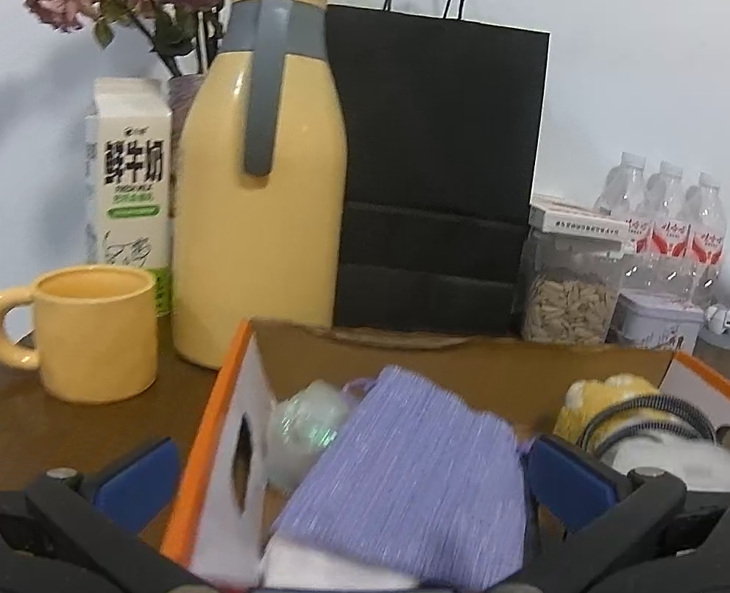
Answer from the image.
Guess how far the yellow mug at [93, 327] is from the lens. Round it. The yellow mug at [93, 327] sits 13 in from the camera.
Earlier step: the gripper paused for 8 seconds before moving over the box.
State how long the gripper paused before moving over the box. The gripper paused for 8 seconds.
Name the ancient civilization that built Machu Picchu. The Inca
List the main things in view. Mug, jug, milk carton, flowers, black bag, open box, purple pouch, container of seeds, clear bottles, gripper jaws
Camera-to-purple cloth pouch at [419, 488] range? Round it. The image puts the purple cloth pouch at [419, 488] at a depth of 9 in.
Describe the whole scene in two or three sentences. An open box with orange edges sits on a brown tabletop between two dark gripper jaws with blue pads, holding a purple cloth pouch and other small items. Behind it are a mug, a large yellow jug with a grey handle, a milk carton and a black paper bag. Clear bottles, a container of seeds and some flowers stand near a pale wall.
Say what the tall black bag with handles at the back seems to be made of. Paper
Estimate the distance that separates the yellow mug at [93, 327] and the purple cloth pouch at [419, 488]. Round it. The Euclidean distance from the yellow mug at [93, 327] to the purple cloth pouch at [419, 488] measures 9 in.
